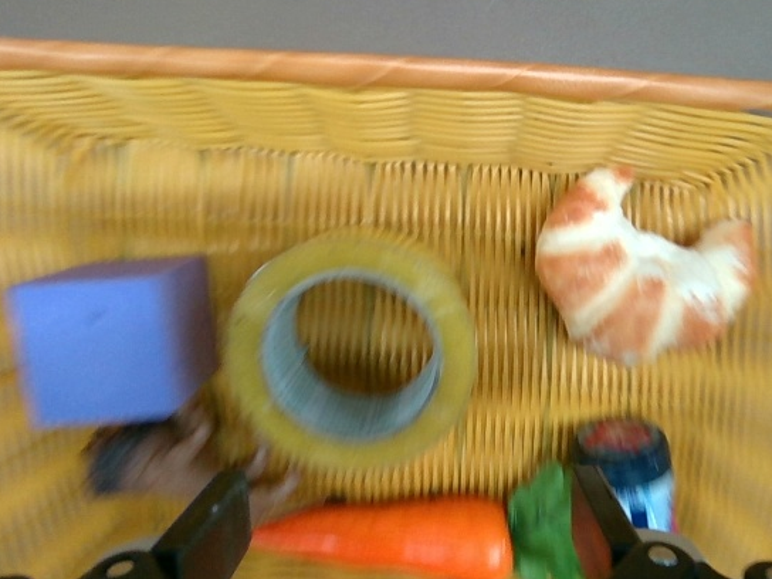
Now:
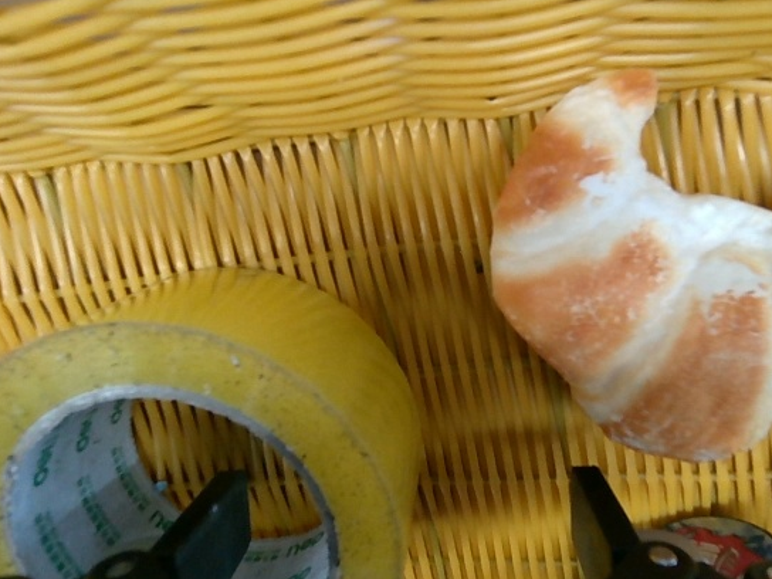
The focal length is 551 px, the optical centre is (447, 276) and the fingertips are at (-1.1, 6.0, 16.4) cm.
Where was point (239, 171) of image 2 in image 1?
[401, 173]
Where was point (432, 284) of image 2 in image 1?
[495, 257]
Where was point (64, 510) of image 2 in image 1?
[281, 339]
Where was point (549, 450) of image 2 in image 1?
[540, 363]
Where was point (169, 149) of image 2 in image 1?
[368, 155]
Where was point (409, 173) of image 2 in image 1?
[496, 193]
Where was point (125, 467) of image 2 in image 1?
[294, 332]
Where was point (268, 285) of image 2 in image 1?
[410, 239]
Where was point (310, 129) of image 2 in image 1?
[448, 159]
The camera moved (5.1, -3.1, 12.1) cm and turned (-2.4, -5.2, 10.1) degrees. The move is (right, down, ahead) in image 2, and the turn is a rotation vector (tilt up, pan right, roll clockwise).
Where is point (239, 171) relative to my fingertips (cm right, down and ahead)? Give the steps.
Match in image 1: (401, 173)
Lens distortion: small
Corrected for the turn = (401, 173) rotated by (2.4, 5.2, -10.1) degrees = (431, 155)
Disparity in x = 431 − 239 = 192 px
Pixels from centre = 431 − 447 = -16 px
Depth = (focal length × move right − pixels from centre × move ahead) ÷ disparity = (551 × 5.1 − (-16) × 12.1) ÷ 192 = (2810.1 − (-193.6)) ÷ 192 = 3003.7 ÷ 192 = 15.6 cm
Right of the camera = (x − centre x) × depth ÷ focal length = (239 − 447) × 15.6 ÷ 551 = -5.9 cm
Down from the camera = (y − centre y) × depth ÷ focal length = (171 − 276) × 15.6 ÷ 551 = -3.0 cm
Offset = (right, down, depth) − fingertips = (-5.9, -3.0, 15.6) − (-1.1, 6.0, 16.4) = (-4.8, -9.0, -0.8) cm
Between the fingers? no
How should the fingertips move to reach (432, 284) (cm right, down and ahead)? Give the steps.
Match in image 1: (495, 257)
Lens distortion: small
Corrected for the turn = (495, 257) rotated by (2.4, 5.2, -10.1) degrees = (540, 221)
Disparity in x = 540 − 432 = 108 px
Pixels from centre = 540 − 447 = 93 px
Depth = (focal length × move right − pixels from centre × move ahead) ÷ disparity = (551 × 5.1 − 93 × 12.1) ÷ 108 = (2810.1 − 1125.3) ÷ 108 = 1684.8 ÷ 108 = 15.6 cm
Right of the camera = (x − centre x) × depth ÷ focal length = (432 − 447) × 15.6 ÷ 551 = -0.4 cm
Down from the camera = (y − centre y) × depth ÷ focal length = (284 − 276) × 15.6 ÷ 551 = 0.2 cm
Offset = (right, down, depth) − fingertips = (-0.4, 0.2, 15.6) − (-1.1, 6.0, 16.4) = (0.7, -5.8, -0.8) cm
Between the fingers? no
